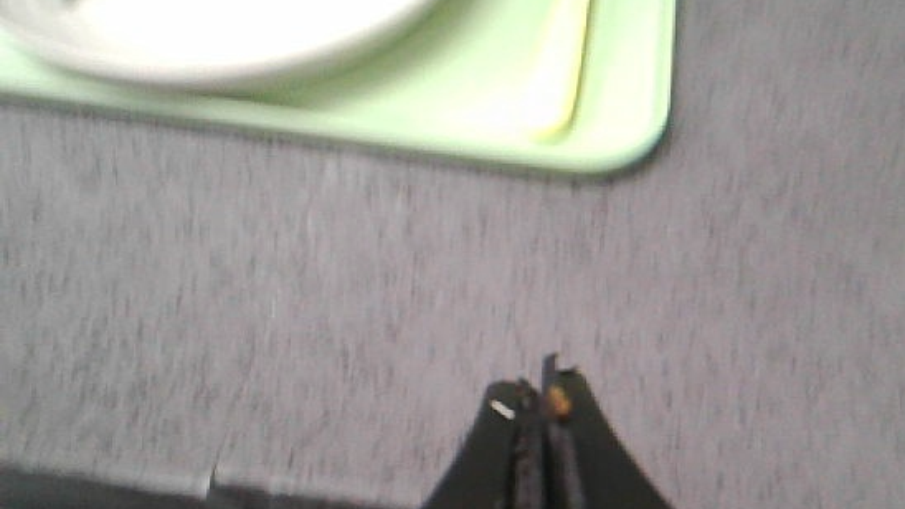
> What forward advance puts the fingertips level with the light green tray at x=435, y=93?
roughly 236 millimeters
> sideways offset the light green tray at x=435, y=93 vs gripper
left 41 millimeters
